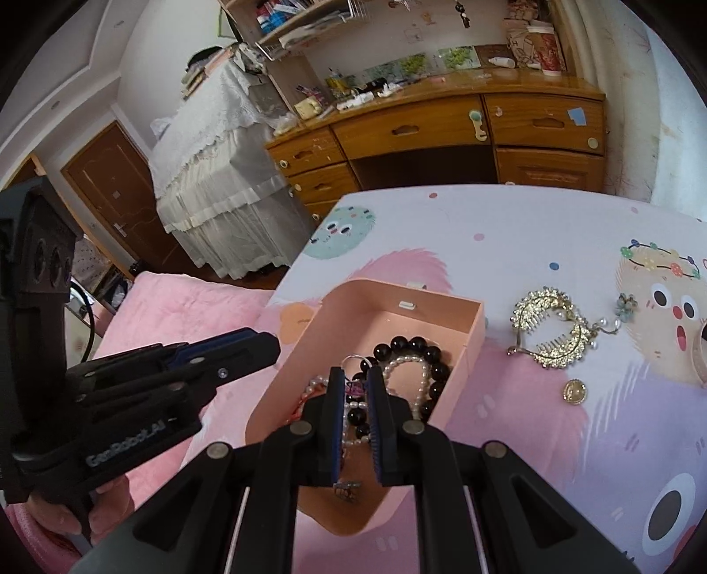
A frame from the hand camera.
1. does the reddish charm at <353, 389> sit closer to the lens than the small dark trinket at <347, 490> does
no
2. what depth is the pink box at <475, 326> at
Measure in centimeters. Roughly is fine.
Around 16 centimetres.
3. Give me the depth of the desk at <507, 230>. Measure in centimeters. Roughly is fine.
The depth is 25 centimetres.
